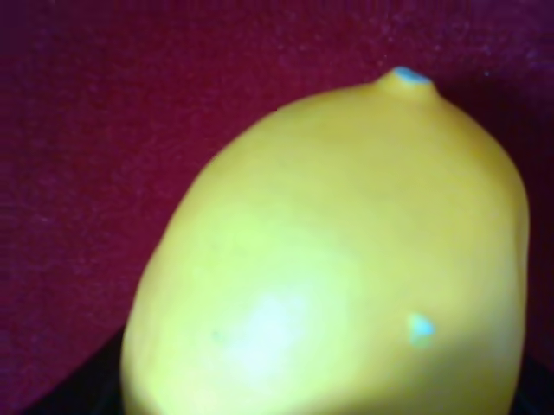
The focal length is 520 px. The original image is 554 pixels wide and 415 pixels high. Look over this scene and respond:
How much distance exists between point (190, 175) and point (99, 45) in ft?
0.123

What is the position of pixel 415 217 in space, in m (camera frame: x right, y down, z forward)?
(0.018, 0.001, 0.068)

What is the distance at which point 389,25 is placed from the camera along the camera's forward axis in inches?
4.82

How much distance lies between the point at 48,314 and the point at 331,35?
0.360 feet

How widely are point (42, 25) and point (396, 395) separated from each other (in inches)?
4.40

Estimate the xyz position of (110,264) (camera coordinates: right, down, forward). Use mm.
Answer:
(-46, 15, 146)

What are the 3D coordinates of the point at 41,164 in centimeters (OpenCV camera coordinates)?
(-6.0, -1.2, 13.5)

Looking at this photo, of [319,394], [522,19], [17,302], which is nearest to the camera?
[319,394]

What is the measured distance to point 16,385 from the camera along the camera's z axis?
0.529 feet

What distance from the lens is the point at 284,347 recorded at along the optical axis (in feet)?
0.205

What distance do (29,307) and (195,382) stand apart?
0.105m

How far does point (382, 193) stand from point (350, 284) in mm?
13

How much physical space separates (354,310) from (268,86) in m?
0.078

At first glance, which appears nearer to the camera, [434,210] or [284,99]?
[434,210]

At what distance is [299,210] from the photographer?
67 millimetres

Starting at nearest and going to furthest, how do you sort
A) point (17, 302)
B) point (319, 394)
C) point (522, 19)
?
point (319, 394) < point (522, 19) < point (17, 302)

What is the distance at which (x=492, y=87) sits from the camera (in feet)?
0.418

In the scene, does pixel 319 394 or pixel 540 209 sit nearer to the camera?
pixel 319 394

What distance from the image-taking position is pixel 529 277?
146 mm

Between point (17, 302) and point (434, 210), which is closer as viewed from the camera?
point (434, 210)

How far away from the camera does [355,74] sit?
12.7 centimetres

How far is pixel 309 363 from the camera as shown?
2.45 inches

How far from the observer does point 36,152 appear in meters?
0.134
